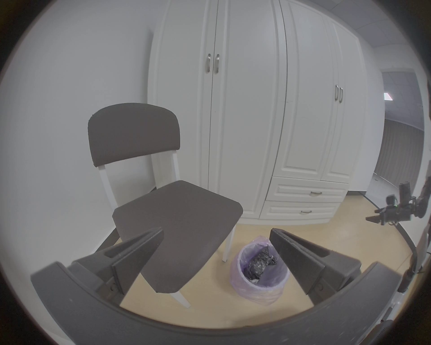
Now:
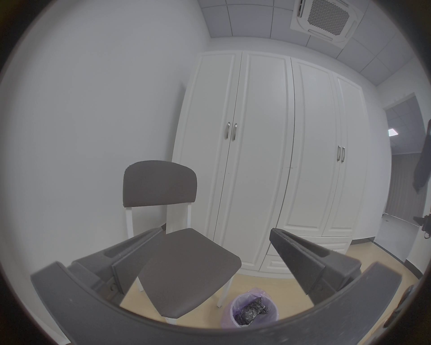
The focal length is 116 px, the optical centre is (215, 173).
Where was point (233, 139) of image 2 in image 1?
[216, 72]
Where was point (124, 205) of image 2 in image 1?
[95, 164]
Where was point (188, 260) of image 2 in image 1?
[180, 214]
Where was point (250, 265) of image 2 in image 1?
[250, 213]
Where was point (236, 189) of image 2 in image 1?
[226, 129]
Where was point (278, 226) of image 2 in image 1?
[276, 168]
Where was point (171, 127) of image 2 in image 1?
[144, 78]
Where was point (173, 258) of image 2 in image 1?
[163, 215]
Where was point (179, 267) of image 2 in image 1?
[171, 223]
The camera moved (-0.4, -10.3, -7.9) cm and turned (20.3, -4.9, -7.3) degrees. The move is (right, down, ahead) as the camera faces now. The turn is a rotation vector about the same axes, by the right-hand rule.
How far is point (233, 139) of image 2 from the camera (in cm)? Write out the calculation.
In image 1: (216, 72)
Lens distortion: too large to triangulate
Depth by eye ≈ 71.4 cm
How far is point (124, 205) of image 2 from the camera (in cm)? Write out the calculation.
In image 1: (95, 164)
Lens distortion: too large to triangulate
Depth by eye ≈ 38.8 cm
